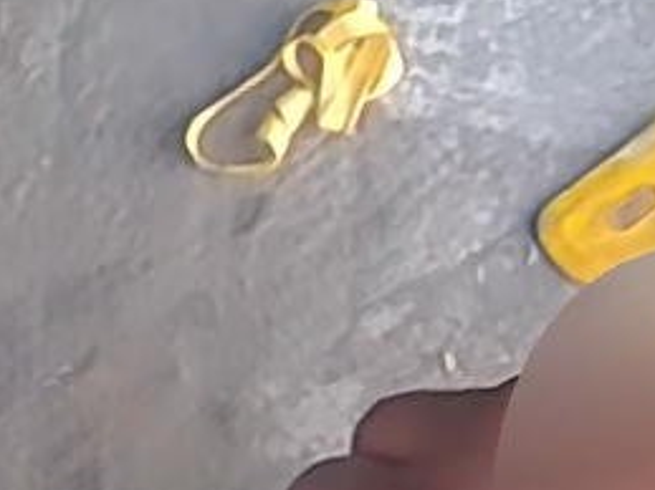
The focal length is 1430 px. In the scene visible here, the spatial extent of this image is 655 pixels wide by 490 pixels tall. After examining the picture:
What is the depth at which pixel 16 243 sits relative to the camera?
80.7 centimetres

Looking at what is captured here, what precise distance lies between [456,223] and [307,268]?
0.08 meters

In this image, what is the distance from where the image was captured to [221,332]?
0.78 meters

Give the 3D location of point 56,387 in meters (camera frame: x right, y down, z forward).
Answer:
(-0.138, 0.073, 0.794)

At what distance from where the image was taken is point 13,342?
80.0 centimetres

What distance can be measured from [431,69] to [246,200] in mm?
122

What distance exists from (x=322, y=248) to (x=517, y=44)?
15.3 cm

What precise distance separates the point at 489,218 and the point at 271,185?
118mm

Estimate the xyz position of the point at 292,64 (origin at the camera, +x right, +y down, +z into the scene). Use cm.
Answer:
(-1.9, -9.7, 78.0)

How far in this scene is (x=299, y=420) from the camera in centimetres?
76.6

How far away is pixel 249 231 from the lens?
2.581 ft

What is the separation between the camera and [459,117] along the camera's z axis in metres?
0.78

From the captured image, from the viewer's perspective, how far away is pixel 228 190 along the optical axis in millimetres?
789

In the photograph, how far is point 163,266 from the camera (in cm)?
79.3

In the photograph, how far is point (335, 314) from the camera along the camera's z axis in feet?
2.54

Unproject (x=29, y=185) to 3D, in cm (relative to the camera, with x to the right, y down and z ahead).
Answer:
(-15.8, -3.3, 81.0)

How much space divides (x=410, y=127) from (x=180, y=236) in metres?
0.14

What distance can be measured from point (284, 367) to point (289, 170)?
0.10 meters
